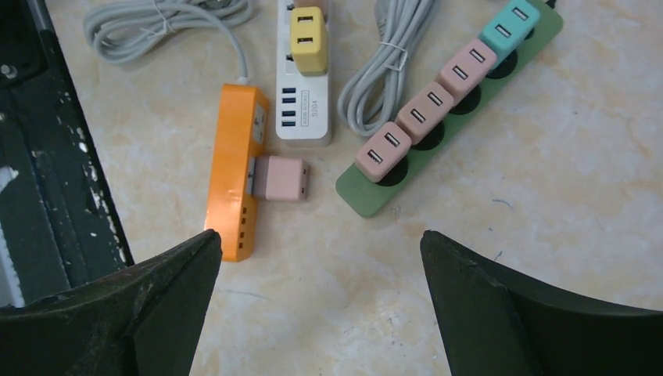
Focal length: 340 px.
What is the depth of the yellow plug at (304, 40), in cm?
27.6
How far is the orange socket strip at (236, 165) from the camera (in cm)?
29.5
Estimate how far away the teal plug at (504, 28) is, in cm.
25.7
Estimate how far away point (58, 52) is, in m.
0.38
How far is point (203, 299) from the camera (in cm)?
12.8
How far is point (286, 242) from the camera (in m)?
0.33
